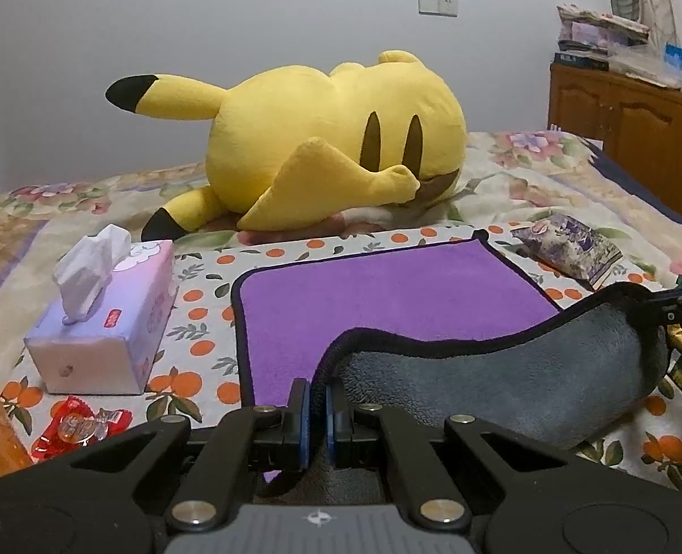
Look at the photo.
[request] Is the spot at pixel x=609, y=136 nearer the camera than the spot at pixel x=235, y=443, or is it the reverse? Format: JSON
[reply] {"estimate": "spot at pixel x=235, y=443"}
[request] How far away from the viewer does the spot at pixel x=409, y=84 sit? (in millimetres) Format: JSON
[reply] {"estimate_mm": 555}
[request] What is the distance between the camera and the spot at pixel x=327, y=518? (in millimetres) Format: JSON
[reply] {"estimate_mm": 58}
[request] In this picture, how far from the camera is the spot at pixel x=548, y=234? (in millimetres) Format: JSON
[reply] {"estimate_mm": 447}
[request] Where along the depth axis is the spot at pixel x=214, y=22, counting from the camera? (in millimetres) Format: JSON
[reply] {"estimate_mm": 1294}
